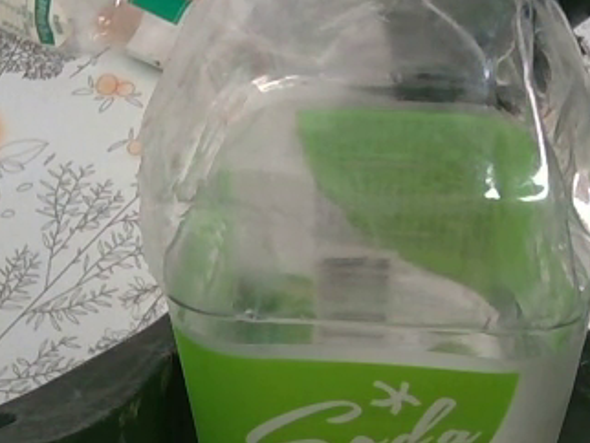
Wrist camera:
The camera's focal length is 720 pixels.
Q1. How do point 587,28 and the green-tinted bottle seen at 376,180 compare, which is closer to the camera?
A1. It looks like the green-tinted bottle seen at 376,180 is nearer.

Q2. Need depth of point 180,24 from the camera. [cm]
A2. 37.1 centimetres, roughly.

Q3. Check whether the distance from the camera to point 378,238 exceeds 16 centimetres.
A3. no

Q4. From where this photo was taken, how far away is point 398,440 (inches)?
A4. I'd say 3.4 inches.

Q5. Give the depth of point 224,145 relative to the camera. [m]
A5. Depth: 0.081 metres.

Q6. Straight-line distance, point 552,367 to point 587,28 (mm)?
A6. My estimate is 424 millimetres.

